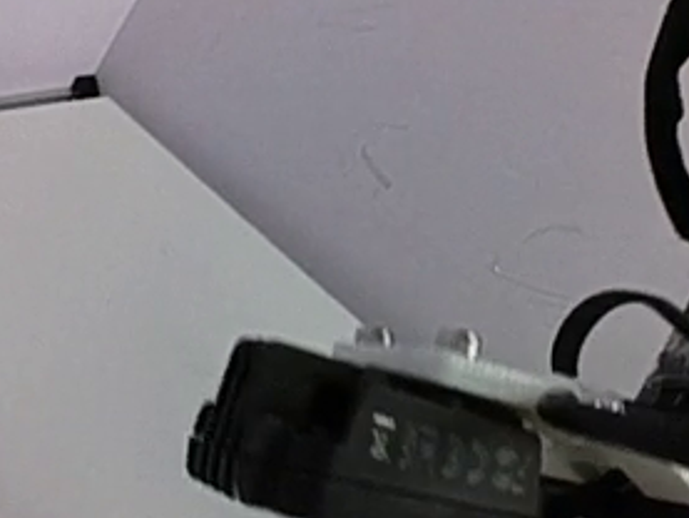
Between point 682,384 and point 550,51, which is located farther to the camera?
point 550,51

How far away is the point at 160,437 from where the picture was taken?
0.511m

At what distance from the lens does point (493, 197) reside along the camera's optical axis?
742 millimetres

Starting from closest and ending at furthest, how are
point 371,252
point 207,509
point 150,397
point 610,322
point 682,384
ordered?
point 682,384
point 207,509
point 150,397
point 610,322
point 371,252

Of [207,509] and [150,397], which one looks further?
[150,397]

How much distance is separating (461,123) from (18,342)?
421 millimetres

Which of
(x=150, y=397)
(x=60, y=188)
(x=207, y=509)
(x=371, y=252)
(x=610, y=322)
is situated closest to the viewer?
(x=207, y=509)

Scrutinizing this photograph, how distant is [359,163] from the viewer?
77.8 centimetres

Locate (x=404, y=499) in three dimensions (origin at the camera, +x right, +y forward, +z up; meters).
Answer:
(0.008, 0.112, -0.033)

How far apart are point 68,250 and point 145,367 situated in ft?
0.382

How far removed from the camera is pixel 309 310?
74.2 centimetres

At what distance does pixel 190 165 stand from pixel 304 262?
153mm

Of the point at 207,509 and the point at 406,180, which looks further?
the point at 406,180

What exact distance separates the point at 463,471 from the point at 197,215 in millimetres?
658

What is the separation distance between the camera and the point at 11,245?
57.0cm

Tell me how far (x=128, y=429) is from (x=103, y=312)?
0.341 ft

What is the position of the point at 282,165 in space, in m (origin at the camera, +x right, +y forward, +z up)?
(-0.059, 0.805, 0.089)

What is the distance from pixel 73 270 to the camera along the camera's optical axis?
1.941 feet

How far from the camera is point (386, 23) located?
74.1 cm

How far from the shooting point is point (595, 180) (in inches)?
27.81

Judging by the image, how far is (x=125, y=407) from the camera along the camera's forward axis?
20.24 inches

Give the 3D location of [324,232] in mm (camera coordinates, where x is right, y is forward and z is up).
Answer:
(-19, 805, 25)

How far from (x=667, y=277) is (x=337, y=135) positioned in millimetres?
325
